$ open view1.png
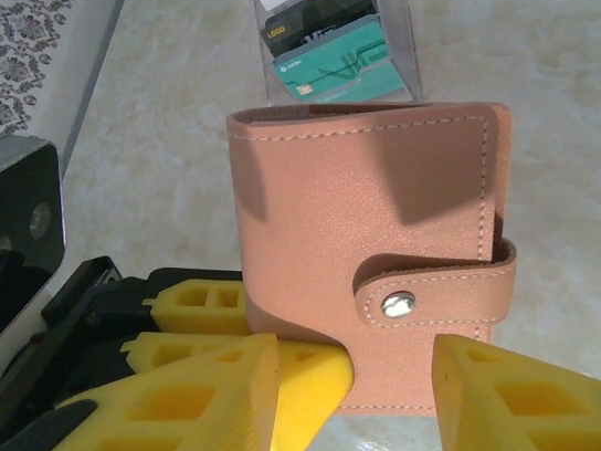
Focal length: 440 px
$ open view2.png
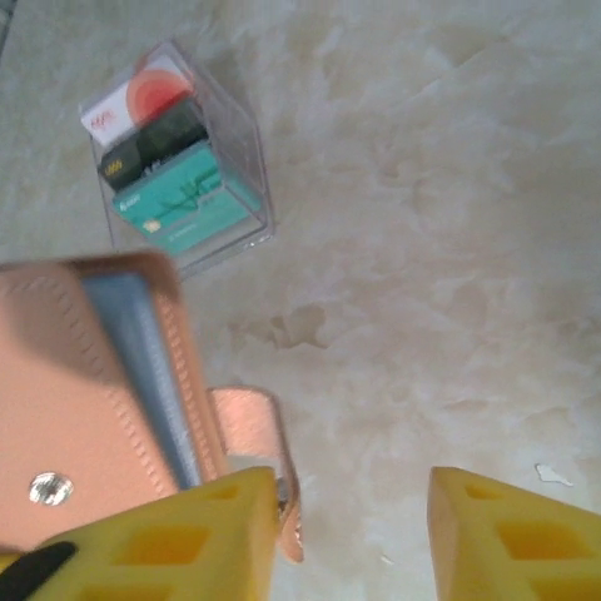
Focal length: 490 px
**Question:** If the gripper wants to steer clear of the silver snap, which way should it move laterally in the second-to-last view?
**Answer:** left

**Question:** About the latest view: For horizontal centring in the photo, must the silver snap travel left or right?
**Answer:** right

